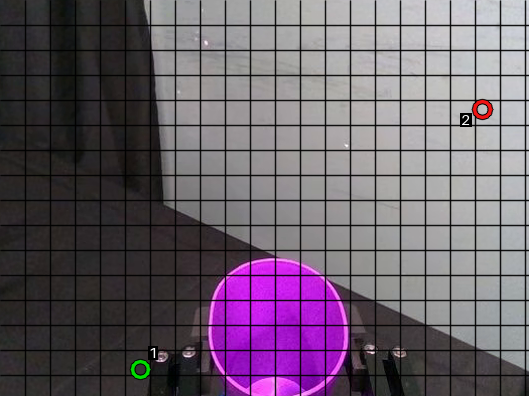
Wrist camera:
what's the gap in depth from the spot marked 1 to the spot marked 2 0.225 metres
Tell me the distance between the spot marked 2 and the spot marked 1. 0.531 metres
